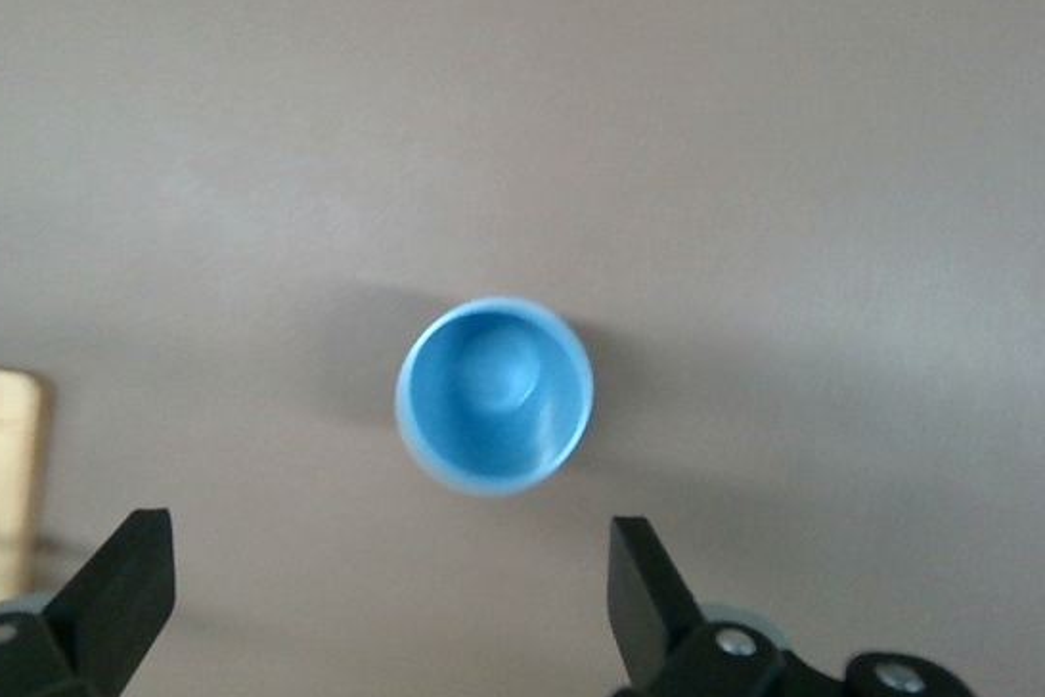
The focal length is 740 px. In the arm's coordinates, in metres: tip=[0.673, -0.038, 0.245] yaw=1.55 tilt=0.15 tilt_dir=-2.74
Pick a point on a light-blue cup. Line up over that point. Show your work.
Light-blue cup: pixel (494, 393)
Where the gripper would land: (448, 415)
Error right in the picture: about 0.025 m
Error up in the picture: about 0.010 m
Picture right, in the arm's axes = (cos(yaw), sin(yaw)) = (cos(1.55), sin(1.55)) = (0.021, 1.000)
Picture up, in the arm's axes = (-sin(yaw), cos(yaw)) = (-1.000, 0.021)
Move = error right * picture right + error up * picture up = 0.025 * (0.021, 1.000) + 0.010 * (-1.000, 0.021) = (-0.009, 0.025) m
Goal = tip + move = (0.673, -0.038) + (-0.009, 0.025) = (0.664, -0.013) m
Distance to move = sqrt((-0.009)^2 + 0.025^2) = 0.027 m
Lined up to begin with (within 0.02 m)? 0.027 >= 0.02, so no
